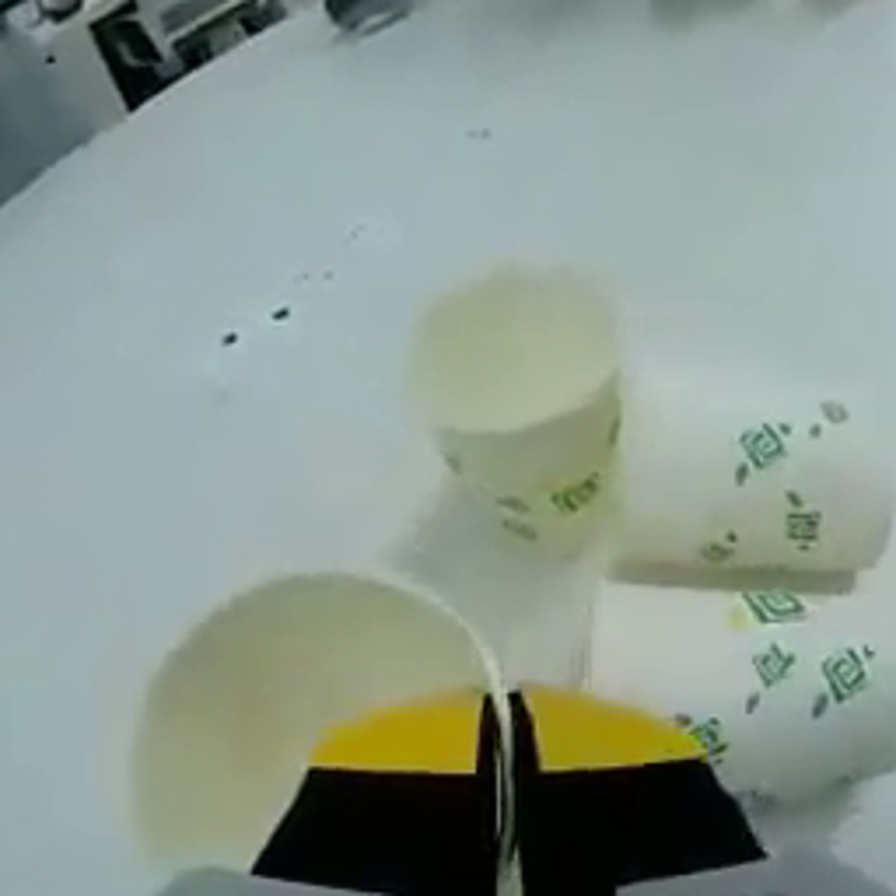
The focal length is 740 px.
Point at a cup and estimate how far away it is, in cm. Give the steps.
Pixel: (512, 376)
Endpoints: (418, 409), (617, 409)
Span in the image = 617 - 418 = 199 px
Physical span ~ 5.8 cm
Distance = focal length * physical span / span in the image = 740 * 5.8 / 199 = 21.6 cm
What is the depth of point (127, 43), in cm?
247.1
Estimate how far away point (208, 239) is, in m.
0.517
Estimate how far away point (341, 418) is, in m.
0.342
